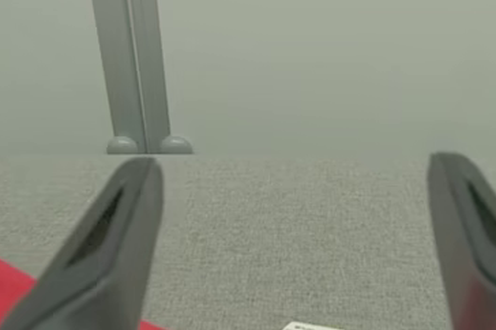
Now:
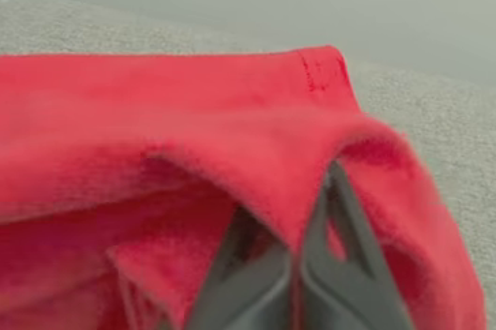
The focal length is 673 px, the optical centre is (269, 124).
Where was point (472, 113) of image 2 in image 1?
out of view
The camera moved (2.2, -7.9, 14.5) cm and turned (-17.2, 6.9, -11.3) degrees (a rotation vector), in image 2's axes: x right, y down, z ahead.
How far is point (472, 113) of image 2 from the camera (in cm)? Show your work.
Same point in image 1: out of view, so can't triangulate
Estimated depth ≈ 33.1 cm
